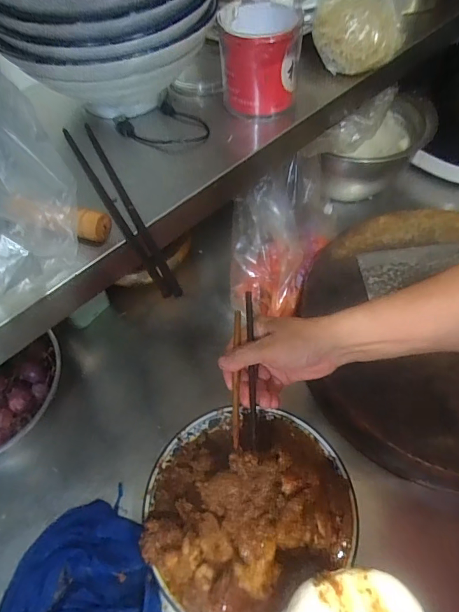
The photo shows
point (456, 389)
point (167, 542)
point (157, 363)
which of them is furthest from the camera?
point (157, 363)

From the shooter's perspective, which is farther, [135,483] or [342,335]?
[135,483]

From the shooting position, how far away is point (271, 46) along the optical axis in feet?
1.21

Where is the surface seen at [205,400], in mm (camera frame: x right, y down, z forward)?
(-34, 134, 583)

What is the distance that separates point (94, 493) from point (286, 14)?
0.60 metres

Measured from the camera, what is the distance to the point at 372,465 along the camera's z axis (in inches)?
21.16

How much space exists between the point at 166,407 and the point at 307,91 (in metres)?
0.44

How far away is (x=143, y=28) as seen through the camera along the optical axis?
0.33 metres

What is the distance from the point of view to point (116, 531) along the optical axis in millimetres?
492

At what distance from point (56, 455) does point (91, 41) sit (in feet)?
1.60

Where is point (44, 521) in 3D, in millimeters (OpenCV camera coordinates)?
(-228, 267, 509)

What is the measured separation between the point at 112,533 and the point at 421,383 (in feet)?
1.36

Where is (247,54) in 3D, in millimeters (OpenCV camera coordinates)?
(17, -236, 380)

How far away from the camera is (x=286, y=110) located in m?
0.43

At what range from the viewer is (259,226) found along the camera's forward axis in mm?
598

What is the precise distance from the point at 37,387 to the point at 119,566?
0.788 feet

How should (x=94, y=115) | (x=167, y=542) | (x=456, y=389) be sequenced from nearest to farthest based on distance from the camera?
(x=167, y=542) < (x=94, y=115) < (x=456, y=389)

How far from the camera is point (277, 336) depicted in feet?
1.42

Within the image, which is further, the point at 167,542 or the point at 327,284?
the point at 327,284

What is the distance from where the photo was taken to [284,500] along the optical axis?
388 mm

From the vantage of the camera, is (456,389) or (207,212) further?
(207,212)

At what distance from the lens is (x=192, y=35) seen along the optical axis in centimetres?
34.6

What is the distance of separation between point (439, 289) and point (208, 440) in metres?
0.30
